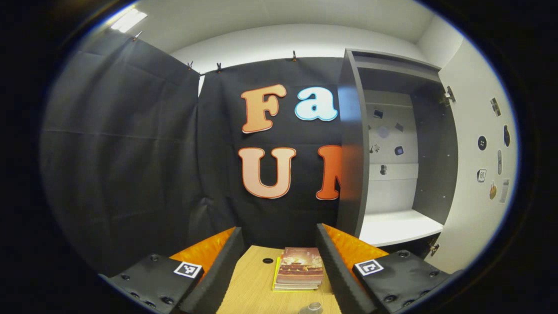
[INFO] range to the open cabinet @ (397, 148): 0.574 m
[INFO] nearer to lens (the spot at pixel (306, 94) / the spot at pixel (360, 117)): the spot at pixel (360, 117)
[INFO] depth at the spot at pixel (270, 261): 0.676 m
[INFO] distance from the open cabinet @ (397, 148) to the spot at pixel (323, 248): 0.689 m
